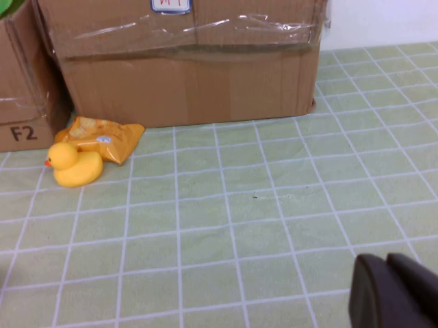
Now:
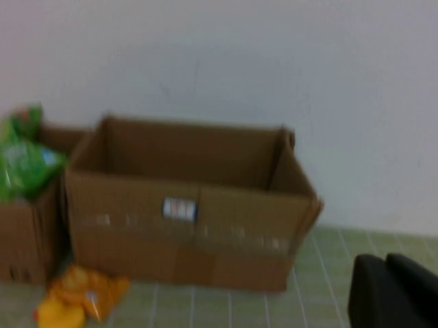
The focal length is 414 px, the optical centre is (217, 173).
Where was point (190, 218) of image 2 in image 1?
[185, 5]
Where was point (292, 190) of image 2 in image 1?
out of view
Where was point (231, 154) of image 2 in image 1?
out of view
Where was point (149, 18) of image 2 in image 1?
out of view
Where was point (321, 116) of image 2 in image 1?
out of view
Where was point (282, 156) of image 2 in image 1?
out of view
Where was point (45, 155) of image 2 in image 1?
out of view
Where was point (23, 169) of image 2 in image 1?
out of view
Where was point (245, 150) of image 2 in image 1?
out of view
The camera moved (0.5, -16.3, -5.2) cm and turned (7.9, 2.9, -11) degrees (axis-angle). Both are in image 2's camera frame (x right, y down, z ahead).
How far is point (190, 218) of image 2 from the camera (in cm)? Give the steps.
Match in image 1: (185, 5)
Lens distortion: small
With the camera's turn undone = (185, 5) rotated by (-7.9, -2.9, 11) degrees = (192, 63)
Shift in y = 63 − 218 = -155 px
Pixels from centre = 63 − 173 = -110 px
Depth = (focal length × move down − pixels from centre × move ahead) ÷ shift = (414 × (-16.3) − (-110) × (-5.2)) ÷ (-155) = (-6748.2 − 572) ÷ (-155) = -7320.2 ÷ (-155) = 47.2 cm
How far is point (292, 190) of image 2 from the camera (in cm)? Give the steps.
Match in image 1: out of view, so can't triangulate
Depth by eye ≈ 55.3 cm
